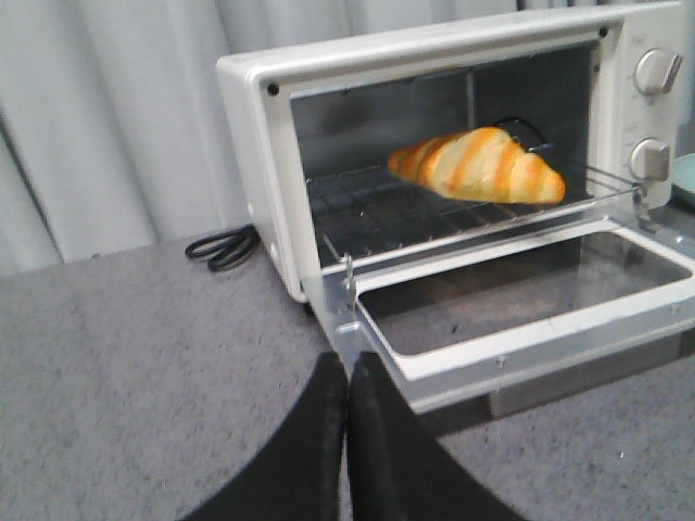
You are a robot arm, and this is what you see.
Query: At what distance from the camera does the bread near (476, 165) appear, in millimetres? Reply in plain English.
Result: From the lens, the bread near (476, 165) is about 412 millimetres away.
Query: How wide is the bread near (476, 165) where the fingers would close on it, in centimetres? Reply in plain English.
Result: The physical width of the bread near (476, 165) comes out to 5.7 centimetres.
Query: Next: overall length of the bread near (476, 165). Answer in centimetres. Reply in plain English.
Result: A ruler laid along the bread near (476, 165) would read about 14.2 centimetres.
